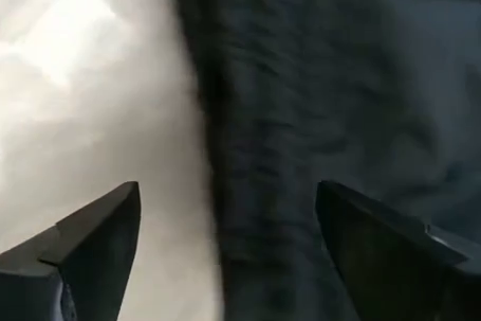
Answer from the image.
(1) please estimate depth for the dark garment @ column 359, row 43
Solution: 17.5 centimeters.
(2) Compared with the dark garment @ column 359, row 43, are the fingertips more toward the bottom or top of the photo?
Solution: Bottom.
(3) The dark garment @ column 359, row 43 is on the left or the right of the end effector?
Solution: Right.
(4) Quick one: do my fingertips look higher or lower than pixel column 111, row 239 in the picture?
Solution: Higher.
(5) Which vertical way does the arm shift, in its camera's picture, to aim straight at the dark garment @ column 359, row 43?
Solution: Up.
